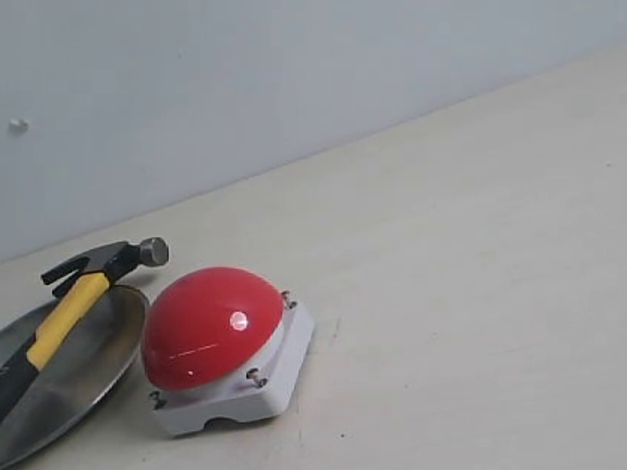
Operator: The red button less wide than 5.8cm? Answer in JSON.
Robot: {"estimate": false}
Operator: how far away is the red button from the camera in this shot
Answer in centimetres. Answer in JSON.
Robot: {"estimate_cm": 41.1}
